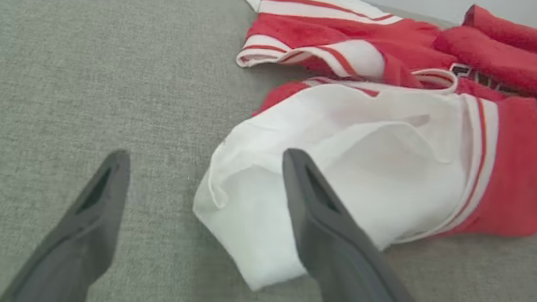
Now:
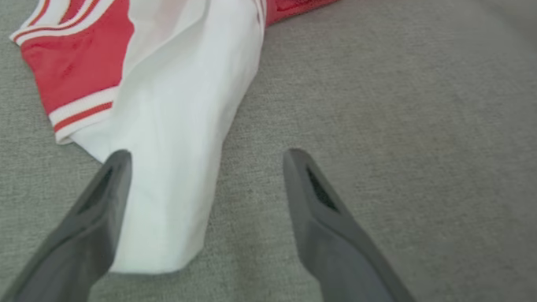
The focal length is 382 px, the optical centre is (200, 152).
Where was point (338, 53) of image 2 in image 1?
hidden
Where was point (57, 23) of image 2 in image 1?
moved
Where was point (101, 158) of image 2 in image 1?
hidden
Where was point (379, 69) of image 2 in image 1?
hidden
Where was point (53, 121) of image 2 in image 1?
moved
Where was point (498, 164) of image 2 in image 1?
out of view
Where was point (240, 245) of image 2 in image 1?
out of view
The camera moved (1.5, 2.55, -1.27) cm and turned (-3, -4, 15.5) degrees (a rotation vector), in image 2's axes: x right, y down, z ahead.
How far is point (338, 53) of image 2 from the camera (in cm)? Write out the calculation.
Same point in image 1: hidden, so can't triangulate
Depth: about 20.0 cm
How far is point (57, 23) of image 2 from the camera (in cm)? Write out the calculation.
Same point in image 1: it moved, so can't triangulate
Depth: about 21.2 cm
